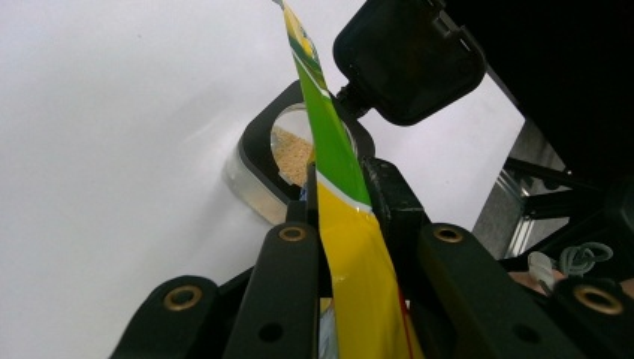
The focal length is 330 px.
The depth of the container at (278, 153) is 19 centimeters.
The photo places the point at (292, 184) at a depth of 19 centimeters.
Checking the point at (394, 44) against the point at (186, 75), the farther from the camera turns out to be the point at (186, 75).
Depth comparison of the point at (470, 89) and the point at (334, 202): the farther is the point at (470, 89).
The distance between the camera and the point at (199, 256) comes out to 24 centimeters.
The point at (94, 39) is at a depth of 24 centimeters.
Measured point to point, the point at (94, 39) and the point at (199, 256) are 18 centimeters apart.
